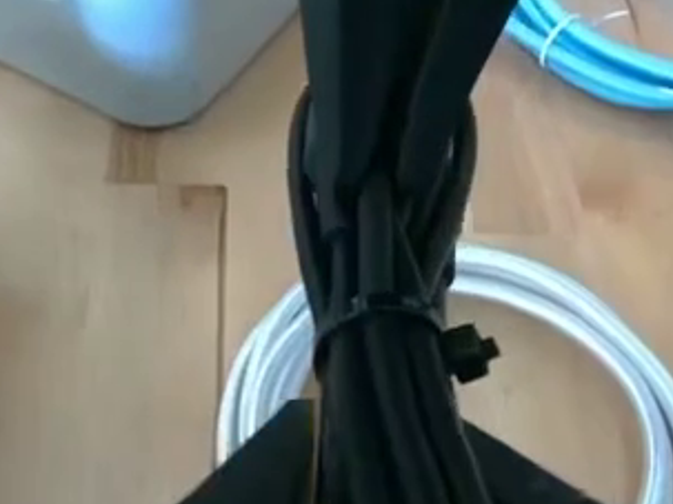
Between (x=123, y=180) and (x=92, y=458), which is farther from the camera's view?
(x=123, y=180)

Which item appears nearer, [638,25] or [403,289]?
[403,289]

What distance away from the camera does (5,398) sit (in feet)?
0.684

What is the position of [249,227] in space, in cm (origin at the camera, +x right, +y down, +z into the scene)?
(-3.1, -0.8, 25.3)

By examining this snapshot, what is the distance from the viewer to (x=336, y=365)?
0.281 ft

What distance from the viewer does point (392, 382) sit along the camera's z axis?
0.080 m

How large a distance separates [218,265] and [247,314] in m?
0.022

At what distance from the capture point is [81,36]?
0.241 metres

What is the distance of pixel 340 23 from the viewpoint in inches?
3.73

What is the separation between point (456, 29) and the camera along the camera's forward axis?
0.096 metres

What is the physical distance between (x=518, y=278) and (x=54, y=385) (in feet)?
0.491

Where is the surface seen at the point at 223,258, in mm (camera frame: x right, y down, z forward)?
(-39, 3, 245)

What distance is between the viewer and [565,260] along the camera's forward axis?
0.258 m

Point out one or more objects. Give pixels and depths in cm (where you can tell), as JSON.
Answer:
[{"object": "tie", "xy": [396, 314]}, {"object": "white coil", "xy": [629, 378], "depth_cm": 22.1}]

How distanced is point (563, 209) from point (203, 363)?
143 mm

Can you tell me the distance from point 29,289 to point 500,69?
20.7 centimetres

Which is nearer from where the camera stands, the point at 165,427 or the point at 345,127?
the point at 345,127

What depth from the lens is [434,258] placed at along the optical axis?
3.99 inches
